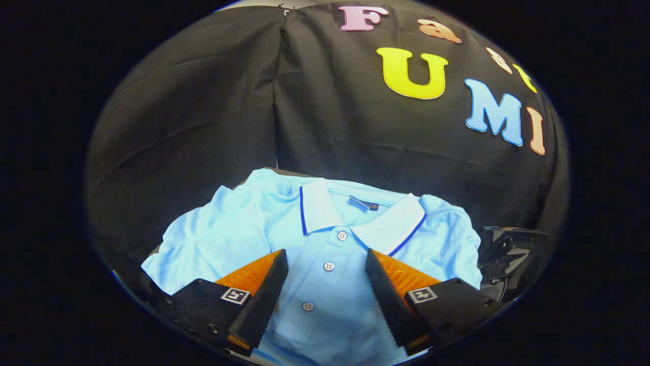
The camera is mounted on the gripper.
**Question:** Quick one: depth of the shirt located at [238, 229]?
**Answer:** Close to 16.4 cm.

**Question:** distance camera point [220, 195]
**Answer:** Roughly 21.7 cm.

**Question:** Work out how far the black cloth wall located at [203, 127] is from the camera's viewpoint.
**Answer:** 45.2 cm, roughly.

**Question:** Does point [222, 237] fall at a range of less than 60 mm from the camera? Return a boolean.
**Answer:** False

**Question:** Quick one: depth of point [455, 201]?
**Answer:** I'd say 66.0 cm.

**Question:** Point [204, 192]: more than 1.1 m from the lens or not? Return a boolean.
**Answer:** False

